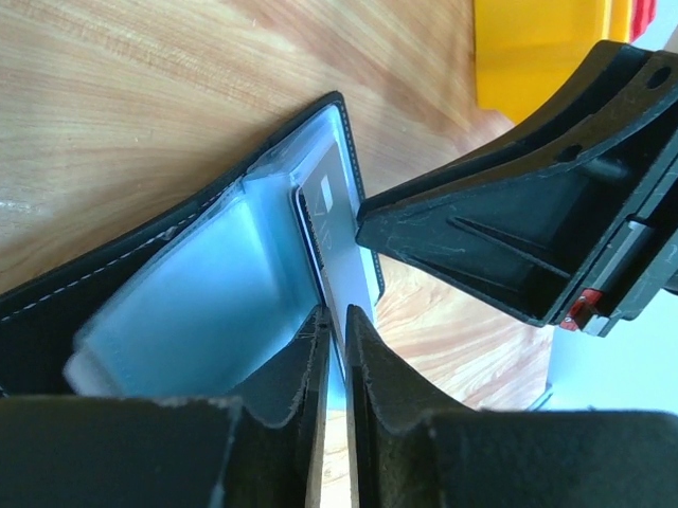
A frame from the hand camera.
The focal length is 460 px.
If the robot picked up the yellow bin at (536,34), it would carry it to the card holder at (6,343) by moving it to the left in the frame.
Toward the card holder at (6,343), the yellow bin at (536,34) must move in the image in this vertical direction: down.
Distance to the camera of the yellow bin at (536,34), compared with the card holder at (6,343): farther.
